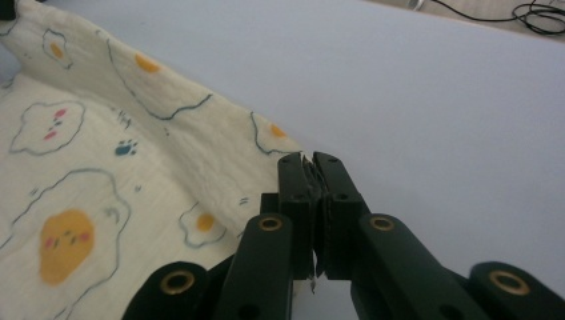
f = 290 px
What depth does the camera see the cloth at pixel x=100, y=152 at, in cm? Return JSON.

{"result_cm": 18.6}

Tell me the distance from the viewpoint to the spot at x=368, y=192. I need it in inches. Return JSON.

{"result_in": 6.5}

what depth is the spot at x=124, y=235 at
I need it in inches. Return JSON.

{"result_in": 5.9}

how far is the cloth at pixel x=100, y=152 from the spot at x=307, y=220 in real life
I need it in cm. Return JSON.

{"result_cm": 16.5}

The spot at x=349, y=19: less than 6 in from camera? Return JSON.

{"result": false}

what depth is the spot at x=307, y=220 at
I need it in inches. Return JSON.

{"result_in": 3.1}

